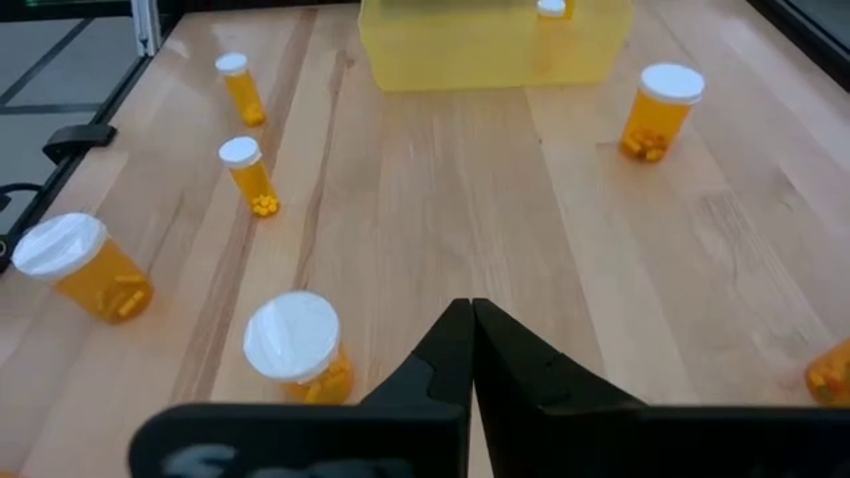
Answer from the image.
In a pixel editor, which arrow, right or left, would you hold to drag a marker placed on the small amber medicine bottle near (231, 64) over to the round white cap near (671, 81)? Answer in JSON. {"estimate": "right"}
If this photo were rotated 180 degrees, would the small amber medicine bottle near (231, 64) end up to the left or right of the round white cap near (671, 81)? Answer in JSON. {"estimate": "right"}
